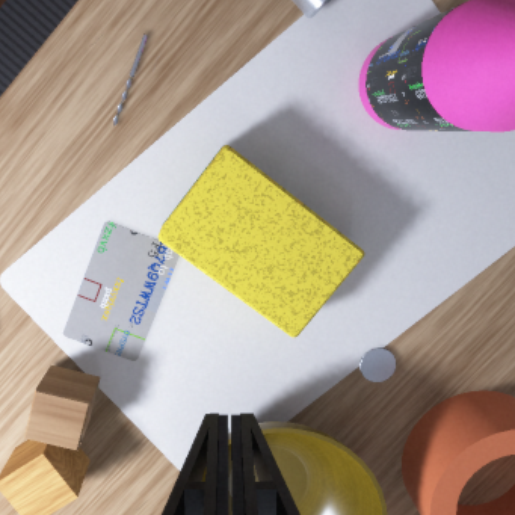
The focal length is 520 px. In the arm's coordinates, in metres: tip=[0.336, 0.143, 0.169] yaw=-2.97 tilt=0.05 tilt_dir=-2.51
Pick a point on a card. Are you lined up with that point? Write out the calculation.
Card: pixel (121, 292)
Where the gripper would land: (212, 245)
Gap right in the picture ≈ -0.060 m
Gap up in the picture ≈ -0.038 m
Picture right, in the arm's axes = (cos(yaw), sin(yaw)) = (cos(-2.97), sin(-2.97)) = (-0.985, -0.171)
Picture up, in the arm's axes = (-sin(yaw), cos(yaw)) = (0.171, -0.985)
Move = gap right × picture right + gap up × picture up = -0.060 × (-0.985, -0.171) + (-0.038) × (0.171, -0.985) = (0.053, 0.048) m
Target = tip + move = (0.336, 0.143) + (0.053, 0.048) = (0.389, 0.191) m
Distance to move = √(0.053² + 0.048²) = 0.072 m
Lined up (within 0.02 m)? 0.072 ≥ 0.02, so no
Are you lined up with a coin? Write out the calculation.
Coin: pixel (378, 364)
Where the gripper would land: (212, 245)
Gap right in the picture ≈ 0.115 m
Gap up in the picture ≈ -0.095 m
Picture right, in the arm's axes = (cos(yaw), sin(yaw)) = (cos(-2.97), sin(-2.97)) = (-0.985, -0.171)
Picture up, in the arm's axes = (-sin(yaw), cos(yaw)) = (0.171, -0.985)
Move = gap right × picture right + gap up × picture up = 0.115 × (-0.985, -0.171) + (-0.095) × (0.171, -0.985) = (-0.130, 0.074) m
Target = tip + move = (0.336, 0.143) + (-0.130, 0.074) = (0.206, 0.217) m
Distance to move = √((-0.130)² + 0.074²) = 0.150 m
Lined up (within 0.02 m)? 0.150 ≥ 0.02, so no
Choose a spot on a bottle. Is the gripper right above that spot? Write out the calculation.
Bottle: pixel (496, 61)
Where the gripper would land: (212, 245)
Gap right in the picture ≈ 0.108 m
Gap up in the picture ≈ 0.094 m
Picture right, in the arm's axes = (cos(yaw), sin(yaw)) = (cos(-2.97), sin(-2.97)) = (-0.985, -0.171)
Picture up, in the arm's axes = (-sin(yaw), cos(yaw)) = (0.171, -0.985)
Move = gap right × picture right + gap up × picture up = 0.108 × (-0.985, -0.171) + 0.094 × (0.171, -0.985) = (-0.090, -0.111) m
Target = tip + move = (0.336, 0.143) + (-0.090, -0.111) = (0.246, 0.032) m
Distance to move = √((-0.090)² + (-0.111)²) = 0.143 m
Lined up (within 0.02 m)? 0.143 ≥ 0.02, so no
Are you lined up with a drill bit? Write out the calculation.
Drill bit: pixel (132, 76)
Where the gripper would land: (212, 245)
Gap right in the picture ≈ -0.047 m
Gap up in the picture ≈ 0.102 m
Picture right, in the arm's axes = (cos(yaw), sin(yaw)) = (cos(-2.97), sin(-2.97)) = (-0.985, -0.171)
Picture up, in the arm's axes = (-sin(yaw), cos(yaw)) = (0.171, -0.985)
Move = gap right × picture right + gap up × picture up = -0.047 × (-0.985, -0.171) + 0.102 × (0.171, -0.985) = (0.064, -0.092) m
Target = tip + move = (0.336, 0.143) + (0.064, -0.092) = (0.400, 0.051) m
Distance to move = √(0.064² + (-0.092)²) = 0.112 m
Lined up (within 0.02 m)? 0.112 ≥ 0.02, so no
